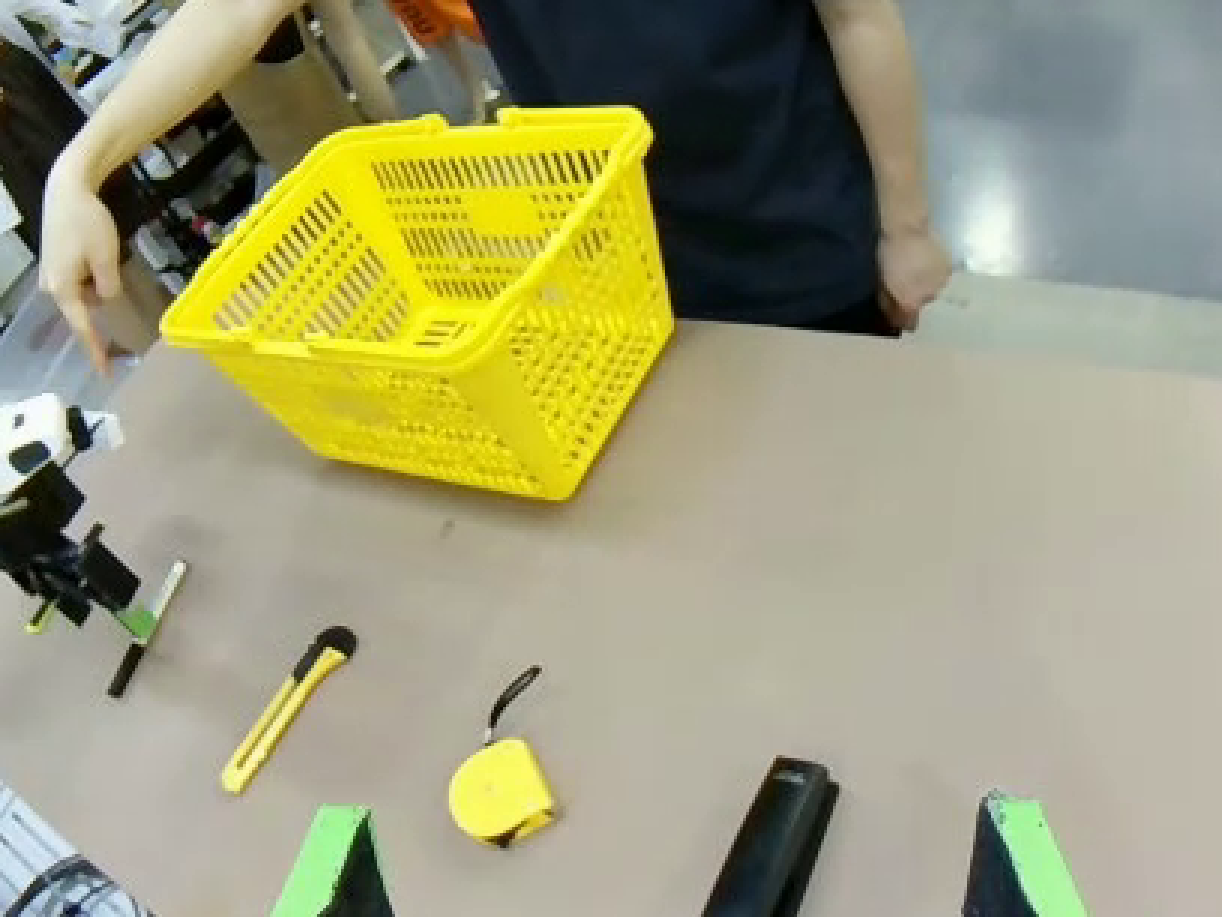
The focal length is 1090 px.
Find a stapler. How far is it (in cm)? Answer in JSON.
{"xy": [768, 867], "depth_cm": 51.9}
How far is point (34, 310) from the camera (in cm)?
364.1
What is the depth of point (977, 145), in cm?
248.0
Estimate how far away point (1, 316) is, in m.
3.99
